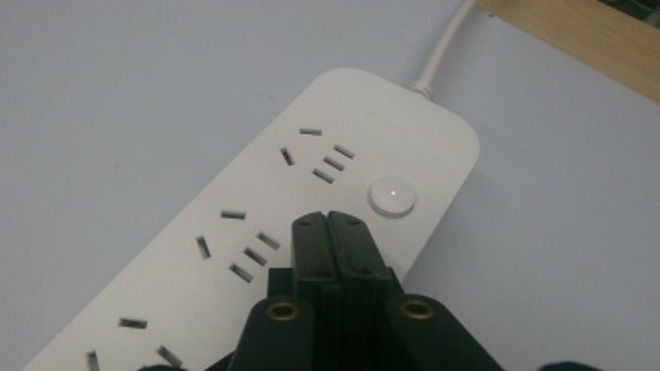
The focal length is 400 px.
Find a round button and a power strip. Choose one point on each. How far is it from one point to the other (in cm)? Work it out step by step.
Round button: at (392, 195), depth ≈ 12.6 cm
Power strip: at (364, 153), depth ≈ 13.6 cm
Difference in the image plane ≈ 1.6 cm
Depth difference = 13.6 - 12.6 = 1.0 cm
Total distance = √(difference in the image plane² + depth difference²) = √(1.6² + 1.0²) = 1.9 cm
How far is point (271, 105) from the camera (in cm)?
19.0
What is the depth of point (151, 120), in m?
0.185
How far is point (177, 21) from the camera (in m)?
0.221
